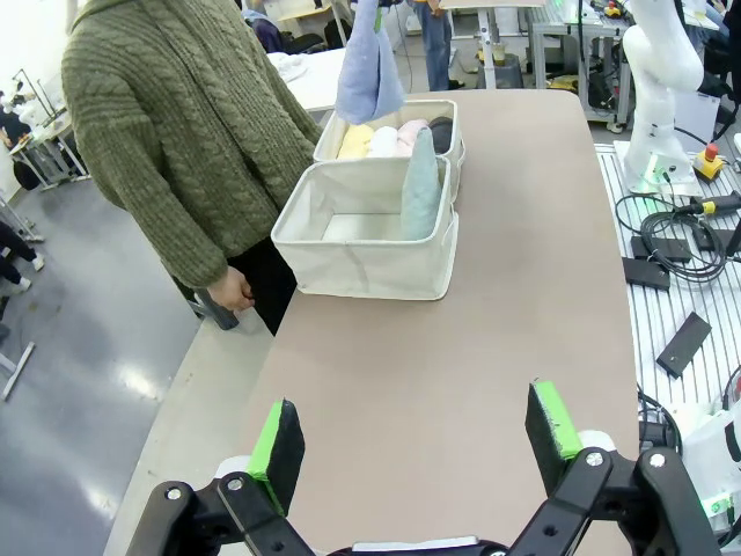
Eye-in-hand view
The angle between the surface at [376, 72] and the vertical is 4 degrees.
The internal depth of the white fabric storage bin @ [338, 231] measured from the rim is 0.13 m.
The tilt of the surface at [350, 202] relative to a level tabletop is 88 degrees.
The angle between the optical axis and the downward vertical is 42 degrees.
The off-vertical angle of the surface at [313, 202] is 5 degrees.
